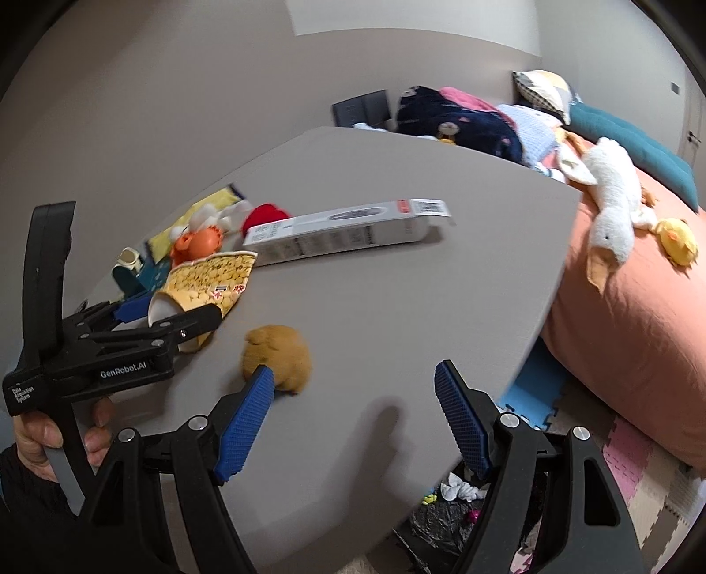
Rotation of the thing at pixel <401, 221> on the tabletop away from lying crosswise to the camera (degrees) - 1°
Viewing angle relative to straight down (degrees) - 41°
